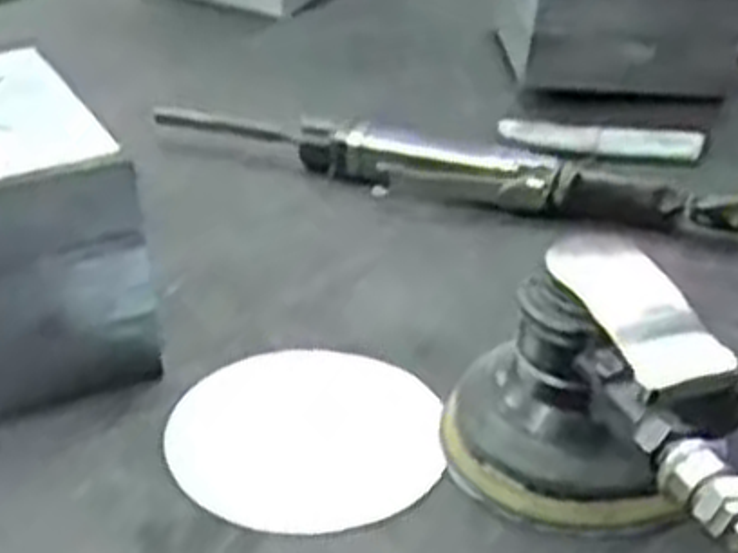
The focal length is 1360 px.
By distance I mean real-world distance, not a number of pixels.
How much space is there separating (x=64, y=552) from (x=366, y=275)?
0.782 feet

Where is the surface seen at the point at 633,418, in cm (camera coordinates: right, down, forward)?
(9.2, 4.9, 47.1)

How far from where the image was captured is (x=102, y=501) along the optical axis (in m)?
0.535

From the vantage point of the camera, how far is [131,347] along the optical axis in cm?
59.5

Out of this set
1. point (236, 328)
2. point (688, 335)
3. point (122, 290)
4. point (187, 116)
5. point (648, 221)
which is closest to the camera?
point (688, 335)

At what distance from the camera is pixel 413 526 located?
1.711 ft

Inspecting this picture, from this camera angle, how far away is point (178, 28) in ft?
3.172

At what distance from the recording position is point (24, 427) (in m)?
0.573

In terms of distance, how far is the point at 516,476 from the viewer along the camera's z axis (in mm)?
526

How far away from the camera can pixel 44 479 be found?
54.5 centimetres

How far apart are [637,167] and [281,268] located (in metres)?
0.229

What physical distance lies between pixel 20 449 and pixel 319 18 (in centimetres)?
50.5

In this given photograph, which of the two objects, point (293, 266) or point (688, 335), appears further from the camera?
point (293, 266)

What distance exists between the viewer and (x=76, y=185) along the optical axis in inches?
21.92

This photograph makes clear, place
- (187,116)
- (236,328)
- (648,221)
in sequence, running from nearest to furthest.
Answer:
(236,328)
(648,221)
(187,116)

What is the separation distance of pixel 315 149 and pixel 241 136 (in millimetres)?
48

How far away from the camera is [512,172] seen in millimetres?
717

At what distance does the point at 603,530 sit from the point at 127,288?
22.3cm

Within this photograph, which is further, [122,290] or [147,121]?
[147,121]

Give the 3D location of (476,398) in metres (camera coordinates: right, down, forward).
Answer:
(0.044, 0.050, 0.552)

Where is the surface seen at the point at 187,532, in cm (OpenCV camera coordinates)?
(-7.0, 9.9, 52.3)

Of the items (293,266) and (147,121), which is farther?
(147,121)

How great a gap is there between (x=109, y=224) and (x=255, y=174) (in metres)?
0.206
